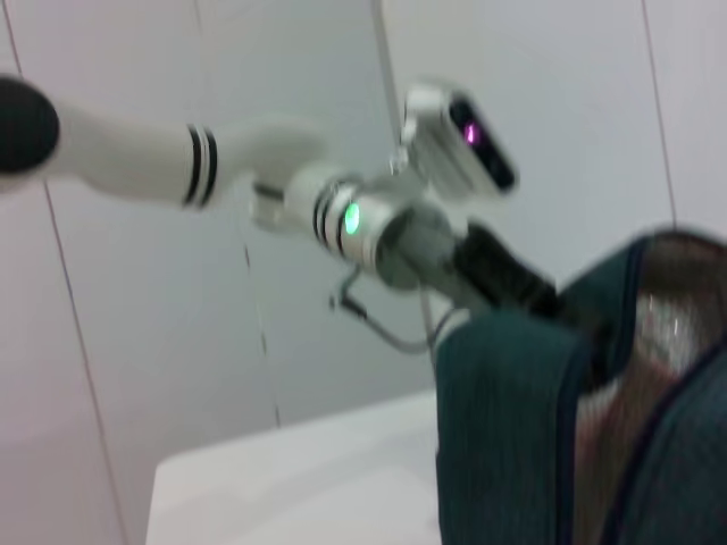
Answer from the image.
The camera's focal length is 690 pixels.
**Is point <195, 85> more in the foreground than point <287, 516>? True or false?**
false

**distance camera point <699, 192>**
0.70 meters

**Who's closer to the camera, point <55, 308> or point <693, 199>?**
point <693, 199>

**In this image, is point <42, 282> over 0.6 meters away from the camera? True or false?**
true

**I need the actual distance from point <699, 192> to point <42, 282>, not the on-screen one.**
1.29 meters

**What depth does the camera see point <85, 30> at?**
1.47 meters

